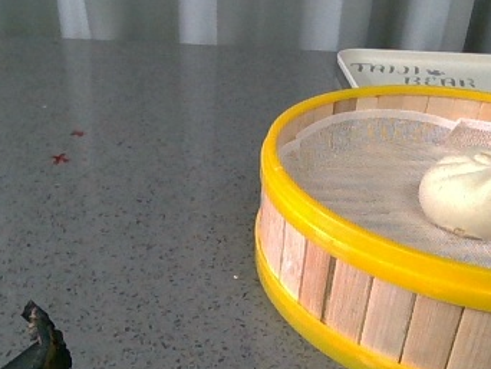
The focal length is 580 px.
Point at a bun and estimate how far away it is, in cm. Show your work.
Pixel: (478, 193)
Edges: (477, 150), (477, 239)
Size in the image = 239 - 150 = 89 px
Real size ≈ 4.7 cm
Distance from the camera = focal length * real size / size in the image = 580 * 4.7 / 89 = 30.6 cm
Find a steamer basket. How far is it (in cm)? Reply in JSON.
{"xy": [412, 309], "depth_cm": 22.1}
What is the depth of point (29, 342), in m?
0.26
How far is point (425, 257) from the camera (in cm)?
21.2
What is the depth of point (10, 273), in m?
0.30
